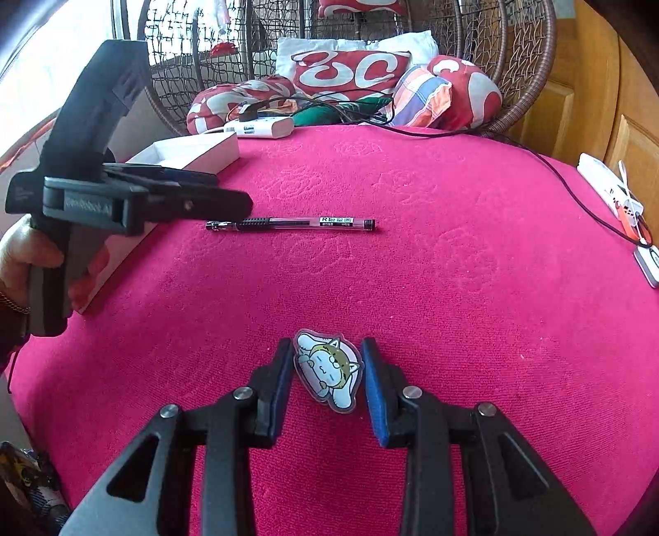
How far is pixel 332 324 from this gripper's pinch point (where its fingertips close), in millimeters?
16

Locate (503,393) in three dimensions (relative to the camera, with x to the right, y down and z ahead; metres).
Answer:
(0.093, 0.060, 0.099)

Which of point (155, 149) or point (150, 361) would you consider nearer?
point (150, 361)

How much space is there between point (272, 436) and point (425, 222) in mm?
182

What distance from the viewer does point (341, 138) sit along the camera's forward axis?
327 mm

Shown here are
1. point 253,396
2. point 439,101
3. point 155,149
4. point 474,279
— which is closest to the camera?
point 253,396

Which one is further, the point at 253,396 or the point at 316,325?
the point at 316,325

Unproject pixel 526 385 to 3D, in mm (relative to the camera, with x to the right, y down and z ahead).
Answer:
(109, 59, 98)

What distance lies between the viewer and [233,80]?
24.22 inches

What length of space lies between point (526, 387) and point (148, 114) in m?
1.019

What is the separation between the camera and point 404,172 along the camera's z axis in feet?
0.800

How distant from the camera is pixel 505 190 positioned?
21.2 centimetres

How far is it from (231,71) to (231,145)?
626 millimetres

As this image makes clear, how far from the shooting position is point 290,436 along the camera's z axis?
0.339 feet

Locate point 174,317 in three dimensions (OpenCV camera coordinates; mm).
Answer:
(-109, 28, 157)

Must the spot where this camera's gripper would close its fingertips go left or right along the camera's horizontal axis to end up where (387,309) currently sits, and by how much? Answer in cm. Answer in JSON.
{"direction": "right", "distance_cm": 3.4}

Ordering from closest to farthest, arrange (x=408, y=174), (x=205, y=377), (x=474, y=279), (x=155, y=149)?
(x=205, y=377) < (x=474, y=279) < (x=408, y=174) < (x=155, y=149)

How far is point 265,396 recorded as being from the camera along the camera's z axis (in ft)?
0.258

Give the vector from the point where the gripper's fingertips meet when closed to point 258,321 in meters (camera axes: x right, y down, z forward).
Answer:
(-0.042, -0.011, 0.019)

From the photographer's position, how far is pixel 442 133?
31.9cm

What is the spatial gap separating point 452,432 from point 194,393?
0.426 feet

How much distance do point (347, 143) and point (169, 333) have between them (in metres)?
0.306

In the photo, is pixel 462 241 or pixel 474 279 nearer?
pixel 474 279

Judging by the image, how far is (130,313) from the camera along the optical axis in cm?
16.2

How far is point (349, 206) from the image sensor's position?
212 millimetres

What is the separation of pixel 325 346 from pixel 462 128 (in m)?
0.403

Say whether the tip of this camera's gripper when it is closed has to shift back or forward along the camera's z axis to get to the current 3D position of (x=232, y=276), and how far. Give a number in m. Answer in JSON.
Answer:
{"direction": "forward", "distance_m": 0.046}
